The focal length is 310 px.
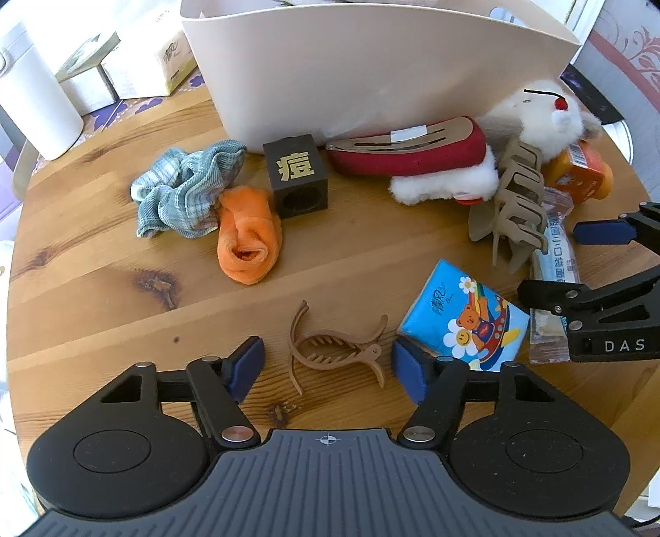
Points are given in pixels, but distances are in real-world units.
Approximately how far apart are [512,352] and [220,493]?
16.3 centimetres

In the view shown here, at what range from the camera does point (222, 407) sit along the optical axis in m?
0.07

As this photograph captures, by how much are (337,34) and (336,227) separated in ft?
0.38

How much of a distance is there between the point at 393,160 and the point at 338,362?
0.12 m

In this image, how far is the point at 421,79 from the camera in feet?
0.46

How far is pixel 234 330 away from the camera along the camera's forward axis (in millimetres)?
169

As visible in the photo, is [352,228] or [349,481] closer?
[349,481]

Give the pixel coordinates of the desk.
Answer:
(103,269)

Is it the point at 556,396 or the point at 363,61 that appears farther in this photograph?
the point at 363,61

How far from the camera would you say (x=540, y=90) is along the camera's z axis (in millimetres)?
142

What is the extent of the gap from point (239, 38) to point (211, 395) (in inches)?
5.85

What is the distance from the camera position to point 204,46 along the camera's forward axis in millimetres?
113

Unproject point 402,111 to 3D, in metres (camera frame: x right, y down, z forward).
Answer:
(0.044, -0.097, 0.164)

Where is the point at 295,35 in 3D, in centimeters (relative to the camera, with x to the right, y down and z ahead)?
(-1.6, -11.0, 11.1)

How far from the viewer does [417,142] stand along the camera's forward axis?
6.67 inches

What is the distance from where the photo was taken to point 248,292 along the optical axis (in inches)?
6.94

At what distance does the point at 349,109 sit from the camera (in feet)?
0.53

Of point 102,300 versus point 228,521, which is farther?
point 102,300
